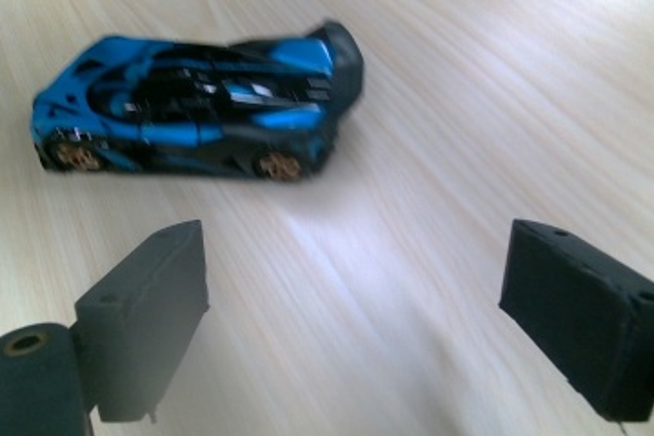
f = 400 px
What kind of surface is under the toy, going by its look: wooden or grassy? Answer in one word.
Wooden

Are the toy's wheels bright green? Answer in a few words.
No, they're bronze-coloured.

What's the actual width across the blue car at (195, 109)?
Approximately 0.056 m.

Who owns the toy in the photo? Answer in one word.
Unknown

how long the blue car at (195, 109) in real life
close to 0.139 m

